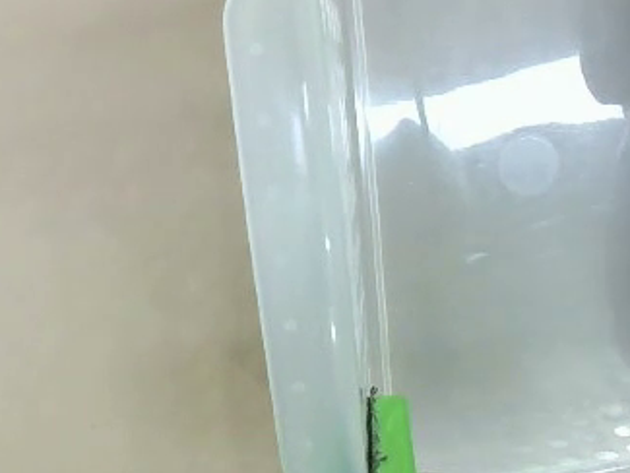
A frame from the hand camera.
- camera range to the spot at pixel (559, 140): 0.170 metres
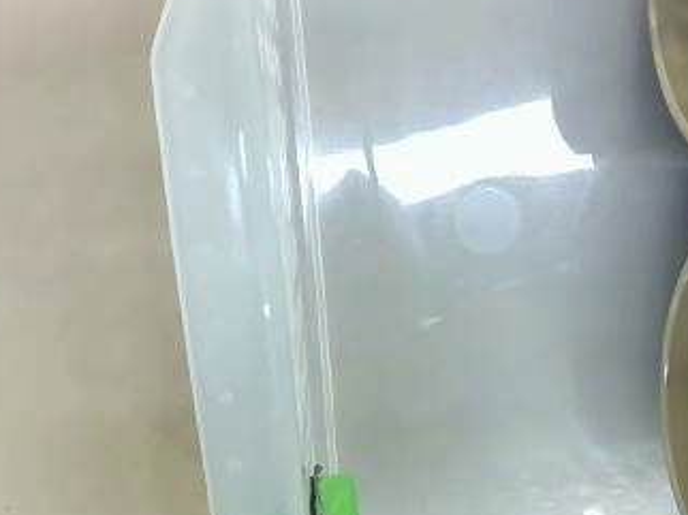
- camera range to the spot at pixel (219, 257): 0.094 metres
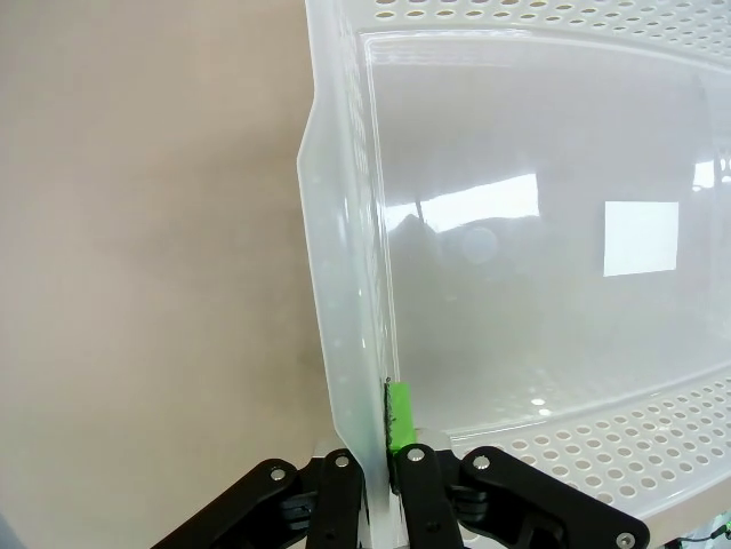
- camera range to the spot at pixel (22, 219): 0.173 metres
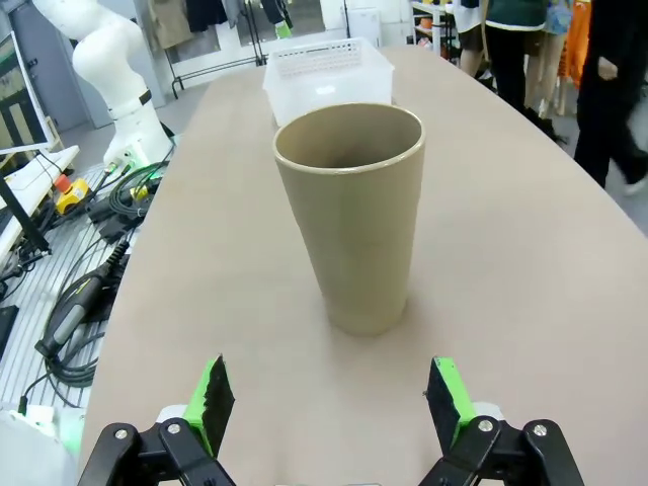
- camera range to the spot at pixel (73, 349): 0.486 metres
